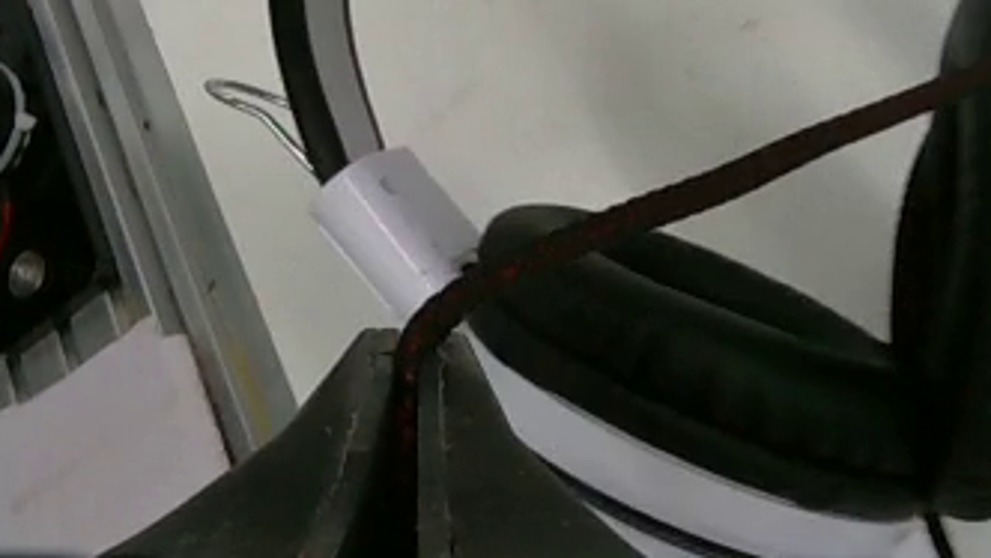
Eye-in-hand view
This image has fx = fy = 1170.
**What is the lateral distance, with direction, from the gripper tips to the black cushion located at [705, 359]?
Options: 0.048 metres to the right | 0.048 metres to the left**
0.048 metres to the right

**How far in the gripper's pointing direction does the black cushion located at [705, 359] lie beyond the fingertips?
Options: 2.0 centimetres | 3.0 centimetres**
3.0 centimetres

